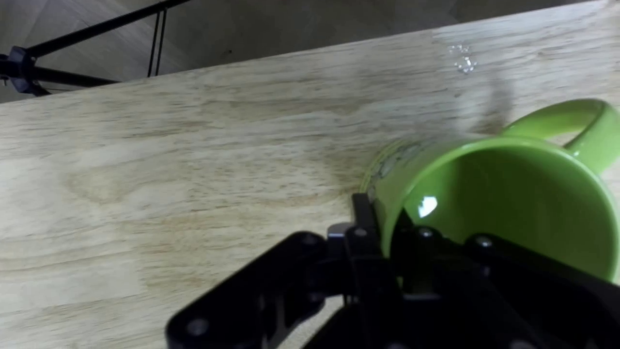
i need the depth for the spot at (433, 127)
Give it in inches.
Roughly 8.5 inches.
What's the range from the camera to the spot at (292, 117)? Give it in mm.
Roughly 218 millimetres.
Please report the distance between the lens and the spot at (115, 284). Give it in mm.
Roughly 240 millimetres.
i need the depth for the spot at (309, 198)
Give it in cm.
Roughly 22.5 centimetres.
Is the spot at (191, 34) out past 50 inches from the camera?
No.
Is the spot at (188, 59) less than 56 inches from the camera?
Yes.
